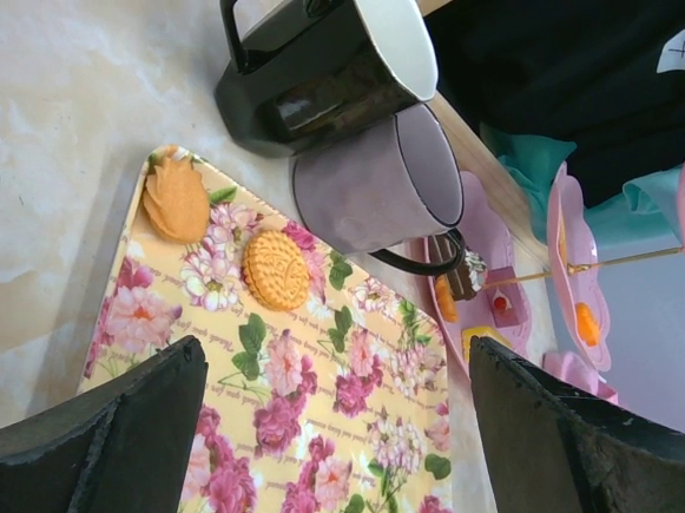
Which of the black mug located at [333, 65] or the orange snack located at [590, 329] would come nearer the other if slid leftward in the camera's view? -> the orange snack
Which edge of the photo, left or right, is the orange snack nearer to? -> right
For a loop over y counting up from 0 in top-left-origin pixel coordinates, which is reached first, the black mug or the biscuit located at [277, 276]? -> the black mug
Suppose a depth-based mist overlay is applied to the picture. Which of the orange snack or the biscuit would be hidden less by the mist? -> the biscuit
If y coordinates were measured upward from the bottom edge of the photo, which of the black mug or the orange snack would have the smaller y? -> the orange snack
